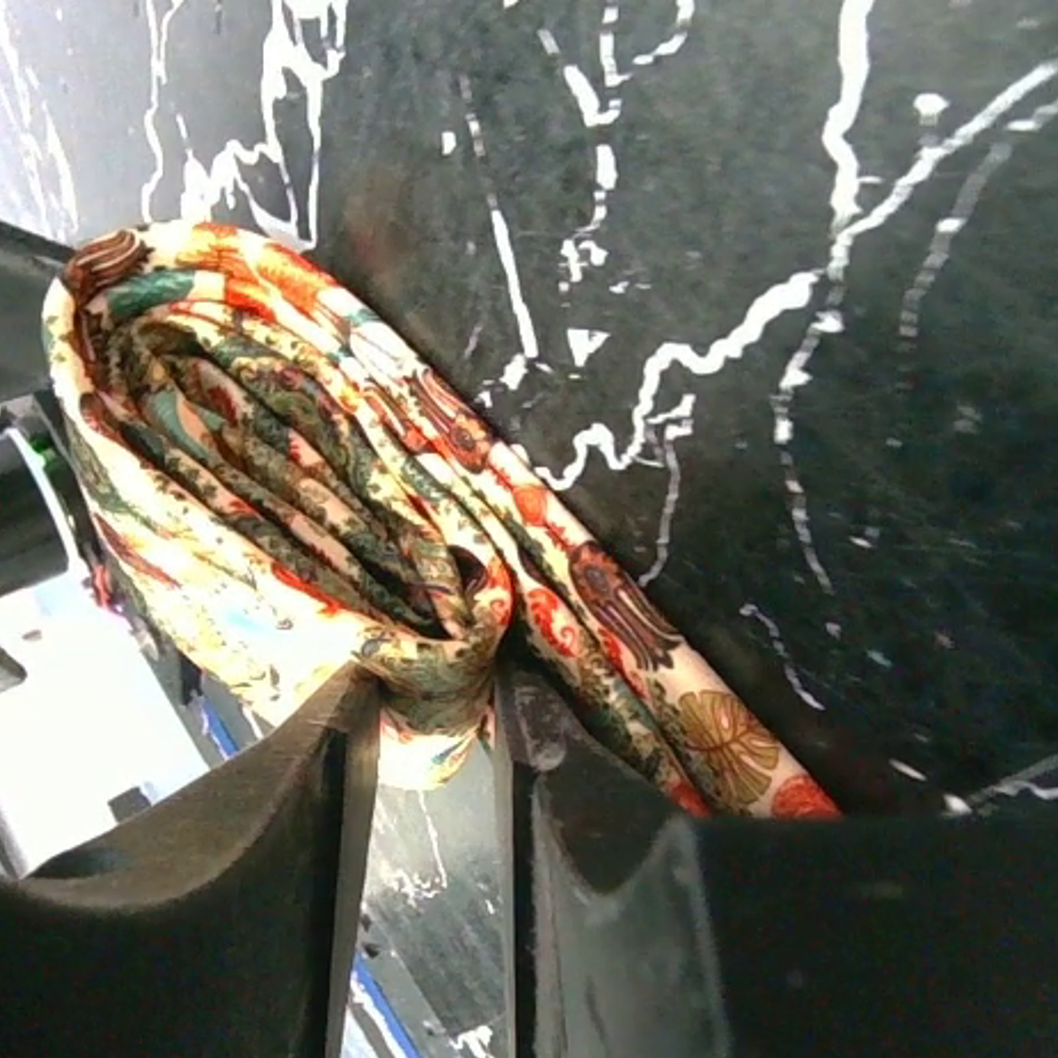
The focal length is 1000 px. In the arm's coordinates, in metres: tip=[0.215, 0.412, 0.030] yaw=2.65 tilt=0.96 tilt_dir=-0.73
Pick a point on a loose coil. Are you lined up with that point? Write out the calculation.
Loose coil: pixel (291, 482)
Where the gripper would land if lowered straight down: (432, 677)
Error right in the image ~ -0.029 m
Error up in the image ~ 0.022 m
Image right, in the arm's axes = (cos(yaw), sin(yaw)) = (cos(2.65), sin(2.65)) = (-0.882, 0.472)
Image up, in the arm's axes = (-sin(yaw), cos(yaw)) = (-0.472, -0.882)
Move = error right * image right + error up * image up = -0.029 * (-0.882, 0.472) + 0.022 * (-0.472, -0.882) = (0.015, -0.033) m
Goal = tip + move = (0.215, 0.412) + (0.015, -0.033) = (0.230, 0.379) m
Length of the move = sqrt(0.015**2 + (-0.033)**2) = 0.036 m
Lined up (within 0.02 m)? 0.036 >= 0.02, so no
